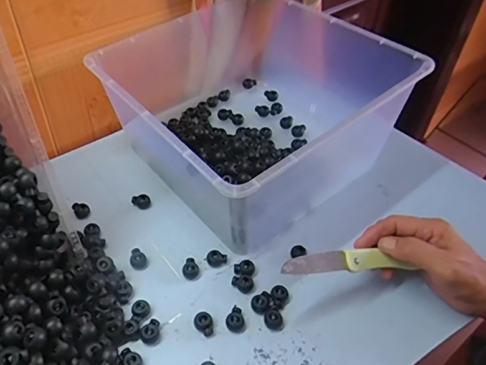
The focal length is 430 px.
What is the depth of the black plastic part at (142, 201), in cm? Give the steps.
Edges: (131, 201), (151, 201)
True size ≈ 2.5 cm
Size in pixels = 151 − 131 = 20 px
Distance from the camera = focal length × true size / size in pixels = 430 × 2.5 / 20 = 53.8 cm
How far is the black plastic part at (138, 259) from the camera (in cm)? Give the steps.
Edges: (137, 247), (137, 270)
True size ≈ 2.4 cm
Size in pixels = 270 − 247 = 23 px
Distance from the camera = focal length × true size / size in pixels = 430 × 2.4 / 23 = 44.9 cm
